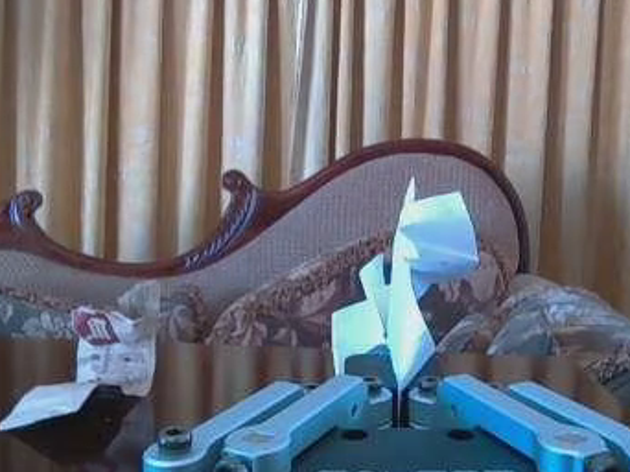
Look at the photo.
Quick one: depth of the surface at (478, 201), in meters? I'd say 1.895 meters.
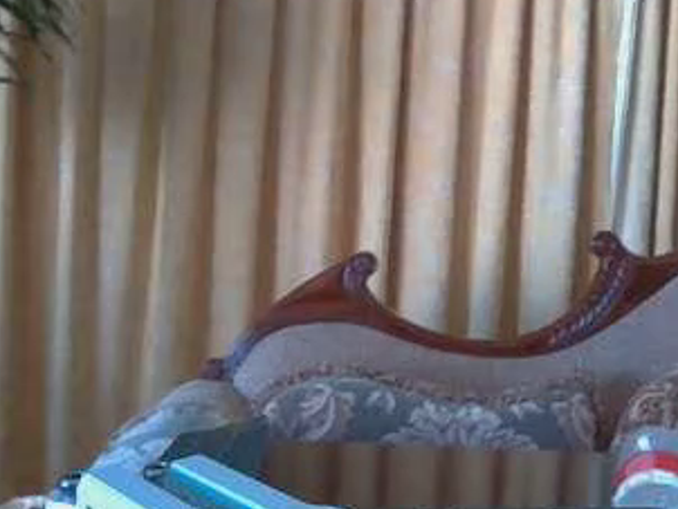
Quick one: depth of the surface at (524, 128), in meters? I'd say 2.505 meters.
